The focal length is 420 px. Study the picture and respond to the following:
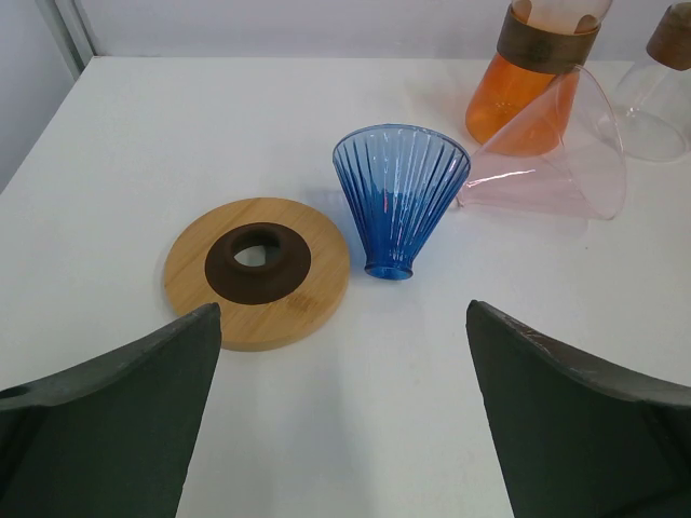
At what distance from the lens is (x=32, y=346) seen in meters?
0.246

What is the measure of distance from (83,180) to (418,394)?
30.6cm

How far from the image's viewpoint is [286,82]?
0.444 meters

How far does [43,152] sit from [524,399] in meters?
0.417

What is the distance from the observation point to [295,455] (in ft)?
0.701

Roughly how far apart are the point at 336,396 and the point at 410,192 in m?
0.132

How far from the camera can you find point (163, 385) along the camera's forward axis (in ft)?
0.338

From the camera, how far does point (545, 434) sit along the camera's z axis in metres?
0.093

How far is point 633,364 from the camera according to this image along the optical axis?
0.254 metres

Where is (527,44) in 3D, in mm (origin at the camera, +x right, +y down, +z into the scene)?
(135, -165, 317)

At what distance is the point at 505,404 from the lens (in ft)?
0.378

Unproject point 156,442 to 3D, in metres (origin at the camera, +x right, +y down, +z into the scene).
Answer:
(-0.046, 0.043, 0.100)

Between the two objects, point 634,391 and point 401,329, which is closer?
point 634,391

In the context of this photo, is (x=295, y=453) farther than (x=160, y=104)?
No

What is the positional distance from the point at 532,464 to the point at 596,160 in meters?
0.366

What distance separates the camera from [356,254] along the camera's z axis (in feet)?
0.984

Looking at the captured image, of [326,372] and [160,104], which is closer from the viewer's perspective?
[326,372]
